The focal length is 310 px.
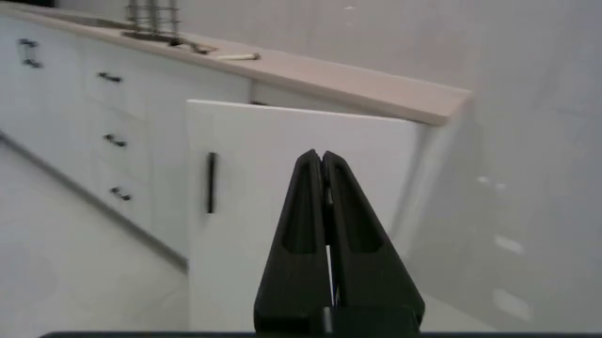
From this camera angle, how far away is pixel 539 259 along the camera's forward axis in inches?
38.40

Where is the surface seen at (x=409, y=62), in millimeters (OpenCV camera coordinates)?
(373, -383, 1067)

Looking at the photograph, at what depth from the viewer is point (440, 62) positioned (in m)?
1.007

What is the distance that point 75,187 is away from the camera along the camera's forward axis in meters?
1.483

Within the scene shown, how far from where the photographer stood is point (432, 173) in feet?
1.789

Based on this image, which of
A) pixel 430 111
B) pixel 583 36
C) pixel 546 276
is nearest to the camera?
pixel 430 111

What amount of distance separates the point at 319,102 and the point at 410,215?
0.287 meters

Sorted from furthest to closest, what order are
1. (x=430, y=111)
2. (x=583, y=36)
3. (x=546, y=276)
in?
(x=546, y=276) → (x=583, y=36) → (x=430, y=111)

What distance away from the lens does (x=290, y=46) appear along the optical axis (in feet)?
3.996

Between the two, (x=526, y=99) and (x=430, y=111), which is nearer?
(x=430, y=111)

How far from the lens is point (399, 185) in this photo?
1.861 feet

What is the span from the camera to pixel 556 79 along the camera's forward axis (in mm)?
849

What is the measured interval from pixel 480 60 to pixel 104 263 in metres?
1.422

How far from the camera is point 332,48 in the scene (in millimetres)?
1193

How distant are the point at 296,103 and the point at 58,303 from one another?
93.7 cm

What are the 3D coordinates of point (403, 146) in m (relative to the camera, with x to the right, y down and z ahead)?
(0.177, -0.044, 0.541)

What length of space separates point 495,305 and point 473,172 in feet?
1.599

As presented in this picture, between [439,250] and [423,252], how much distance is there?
5.8 centimetres

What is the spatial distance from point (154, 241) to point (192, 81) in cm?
67.7

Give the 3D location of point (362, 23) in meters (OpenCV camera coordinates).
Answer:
(0.219, -0.550, 1.121)

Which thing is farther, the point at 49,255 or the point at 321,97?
the point at 49,255

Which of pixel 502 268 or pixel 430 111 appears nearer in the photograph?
pixel 430 111

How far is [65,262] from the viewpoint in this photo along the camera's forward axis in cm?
105.3
